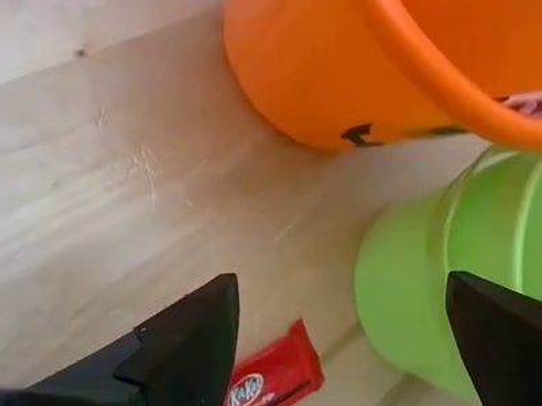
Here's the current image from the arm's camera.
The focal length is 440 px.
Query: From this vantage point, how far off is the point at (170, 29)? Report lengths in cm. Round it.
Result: 22 centimetres.
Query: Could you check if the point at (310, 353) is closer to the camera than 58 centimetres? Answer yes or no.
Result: Yes.
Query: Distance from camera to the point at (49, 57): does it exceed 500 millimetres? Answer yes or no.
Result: No.
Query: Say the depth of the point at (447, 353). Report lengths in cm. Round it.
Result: 18 centimetres.
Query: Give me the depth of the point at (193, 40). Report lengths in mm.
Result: 230 millimetres.
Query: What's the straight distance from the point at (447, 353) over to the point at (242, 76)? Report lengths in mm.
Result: 157 millimetres.
